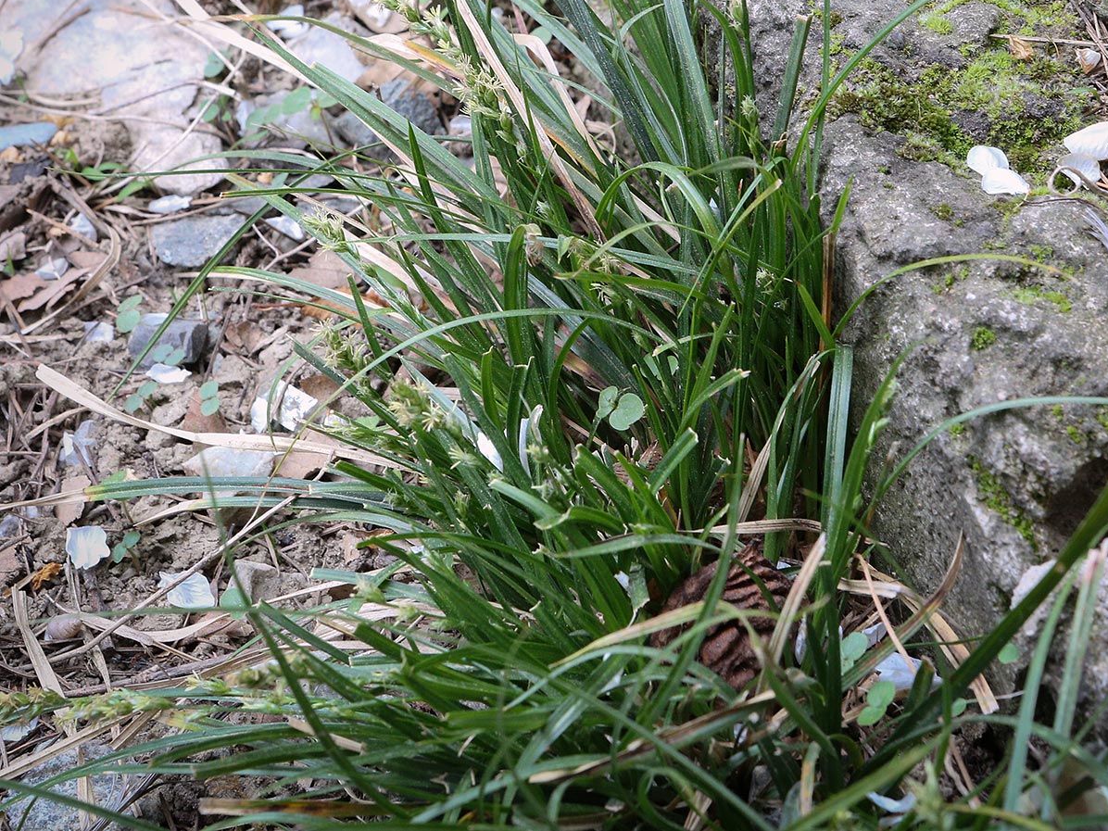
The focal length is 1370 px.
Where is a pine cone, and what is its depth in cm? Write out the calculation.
Location: (733, 633)
Edge pixels: (707, 666), (761, 546)
Apparent span = √((761 − 707)² + (666 − 546)²) = 132 px
True span ≈ 3.6 cm
Distance = focal length × true span ÷ apparent span = 1370 × 3.6 ÷ 132 = 37.4 cm
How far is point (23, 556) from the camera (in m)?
0.485
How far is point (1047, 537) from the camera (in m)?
0.365
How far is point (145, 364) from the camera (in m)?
0.537
